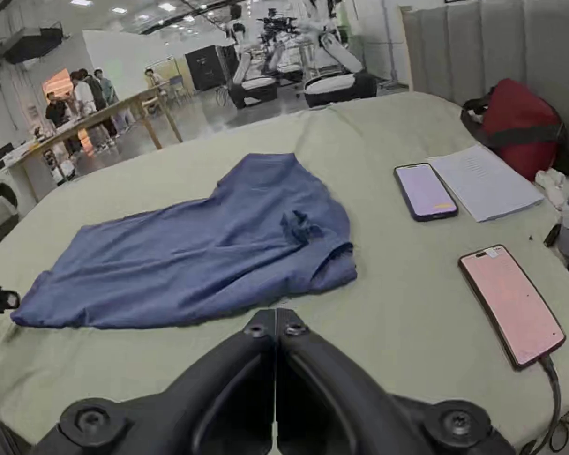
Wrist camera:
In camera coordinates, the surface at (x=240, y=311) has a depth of 12.7 inches.
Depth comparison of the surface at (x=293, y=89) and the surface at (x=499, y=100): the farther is the surface at (x=293, y=89).
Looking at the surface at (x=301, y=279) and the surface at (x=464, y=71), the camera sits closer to the surface at (x=301, y=279).
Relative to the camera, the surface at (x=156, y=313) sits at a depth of 13.2 inches.
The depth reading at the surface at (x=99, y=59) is 190.5 inches.
